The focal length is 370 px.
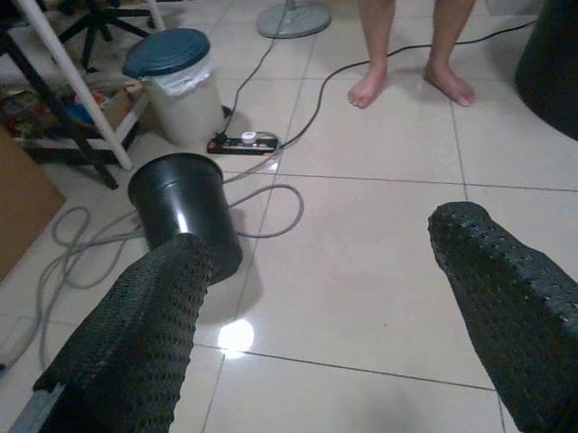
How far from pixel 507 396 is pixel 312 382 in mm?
738

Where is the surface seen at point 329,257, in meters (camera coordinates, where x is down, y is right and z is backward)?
(0.106, 0.091, -0.918)

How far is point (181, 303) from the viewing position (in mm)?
79

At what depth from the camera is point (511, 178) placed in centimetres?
100.8

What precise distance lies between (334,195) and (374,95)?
46.6 centimetres

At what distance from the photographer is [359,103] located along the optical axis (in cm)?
127.1

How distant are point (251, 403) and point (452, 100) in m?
1.11

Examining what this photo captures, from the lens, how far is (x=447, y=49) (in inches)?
47.13

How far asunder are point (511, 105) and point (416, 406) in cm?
100.8

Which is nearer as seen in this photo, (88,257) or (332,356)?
(332,356)

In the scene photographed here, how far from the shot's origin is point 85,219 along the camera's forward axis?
108.8cm

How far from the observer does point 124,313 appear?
2.50 inches

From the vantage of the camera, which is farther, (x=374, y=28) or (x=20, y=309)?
(x=374, y=28)

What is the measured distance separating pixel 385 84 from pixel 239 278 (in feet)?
2.96

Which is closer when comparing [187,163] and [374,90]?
[187,163]

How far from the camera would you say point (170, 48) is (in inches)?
40.80

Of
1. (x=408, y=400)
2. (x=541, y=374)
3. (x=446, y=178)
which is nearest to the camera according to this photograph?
(x=541, y=374)

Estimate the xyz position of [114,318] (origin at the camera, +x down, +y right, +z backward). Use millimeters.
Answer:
(18, -30, -62)

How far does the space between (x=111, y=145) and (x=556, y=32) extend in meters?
1.32

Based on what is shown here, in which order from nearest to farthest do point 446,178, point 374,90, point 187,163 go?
1. point 187,163
2. point 446,178
3. point 374,90

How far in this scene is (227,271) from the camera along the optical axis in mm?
880

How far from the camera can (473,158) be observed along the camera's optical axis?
3.508ft

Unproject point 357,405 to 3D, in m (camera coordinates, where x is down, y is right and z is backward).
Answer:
(0.369, 0.125, -0.709)
